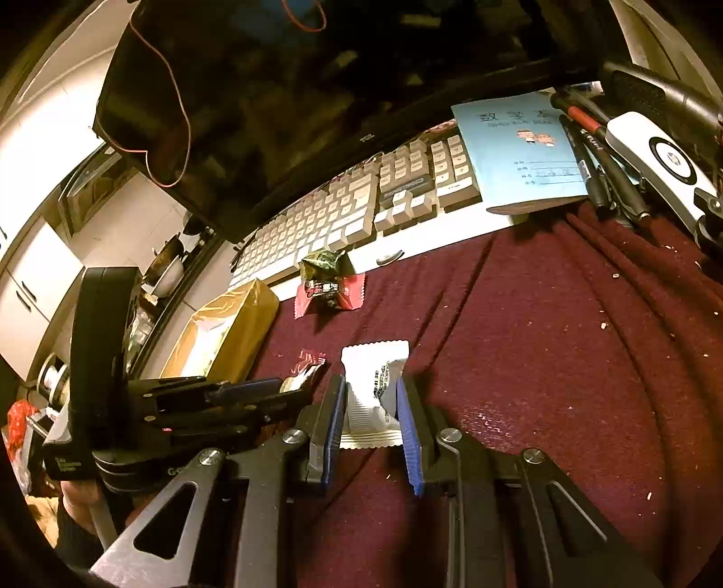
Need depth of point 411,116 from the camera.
That's 264 mm.
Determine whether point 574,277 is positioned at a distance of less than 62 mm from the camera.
No
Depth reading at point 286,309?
The camera is 302 mm from point 286,309.
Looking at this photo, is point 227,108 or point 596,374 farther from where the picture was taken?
The more distant is point 227,108.
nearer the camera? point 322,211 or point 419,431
Point 419,431 is the nearer one.
